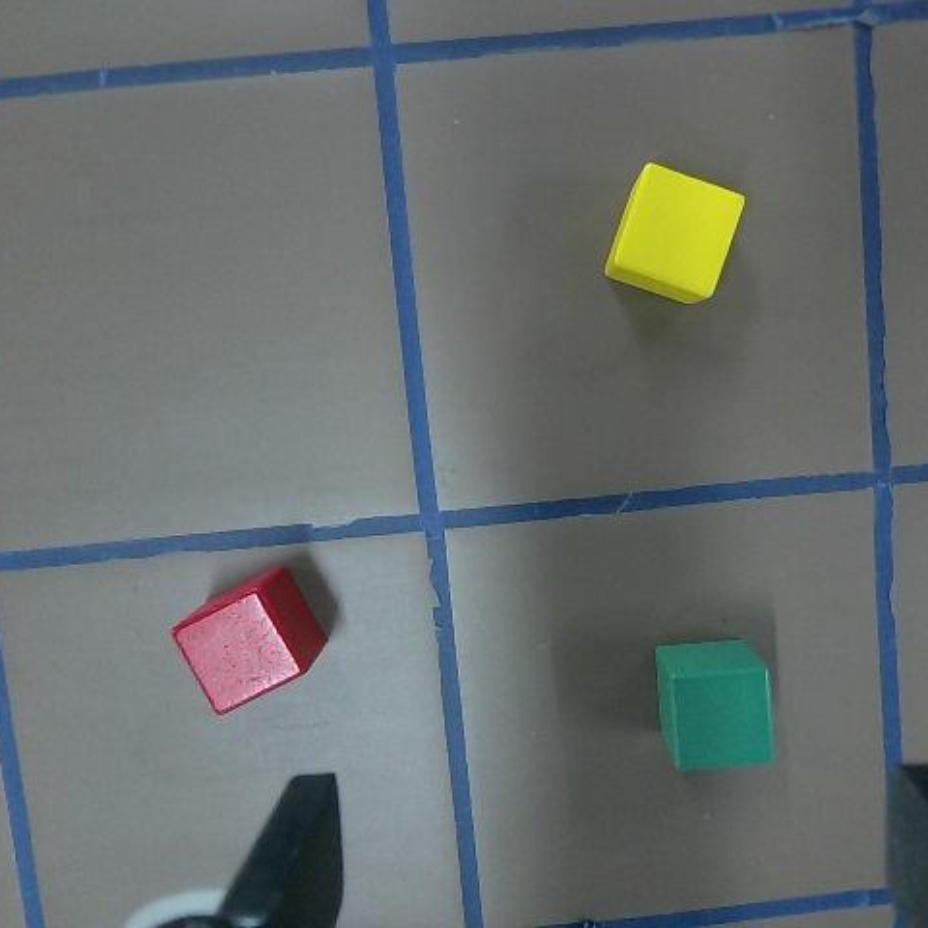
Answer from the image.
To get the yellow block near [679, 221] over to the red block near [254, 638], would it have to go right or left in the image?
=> Left
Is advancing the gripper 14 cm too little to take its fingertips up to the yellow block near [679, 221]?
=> Yes
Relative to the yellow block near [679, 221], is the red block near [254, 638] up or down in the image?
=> Down
